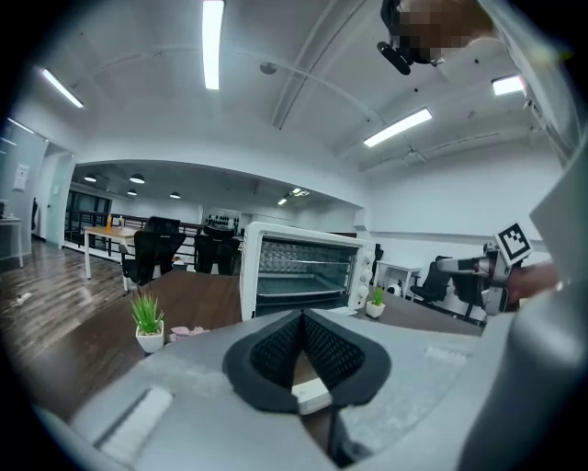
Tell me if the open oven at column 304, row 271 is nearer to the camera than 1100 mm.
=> Yes.
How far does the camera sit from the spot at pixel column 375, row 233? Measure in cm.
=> The spot at pixel column 375, row 233 sits about 329.4 cm away.
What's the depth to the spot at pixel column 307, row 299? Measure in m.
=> That's 0.427 m.
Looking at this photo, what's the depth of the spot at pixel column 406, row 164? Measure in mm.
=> That's 2435 mm.
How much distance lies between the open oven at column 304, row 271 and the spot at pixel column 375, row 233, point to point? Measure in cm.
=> 335.1 cm
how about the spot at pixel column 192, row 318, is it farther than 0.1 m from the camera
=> Yes.
